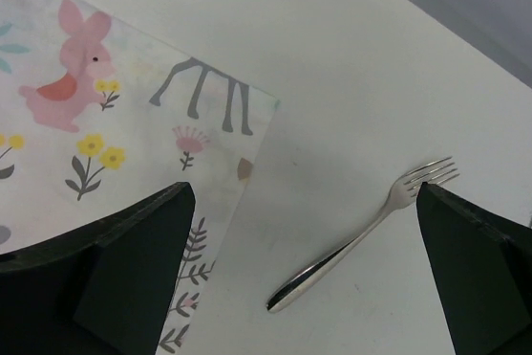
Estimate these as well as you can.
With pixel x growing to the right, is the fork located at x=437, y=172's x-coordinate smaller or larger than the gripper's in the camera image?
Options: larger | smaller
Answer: larger
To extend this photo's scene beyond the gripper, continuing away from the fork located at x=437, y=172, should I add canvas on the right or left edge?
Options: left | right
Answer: left
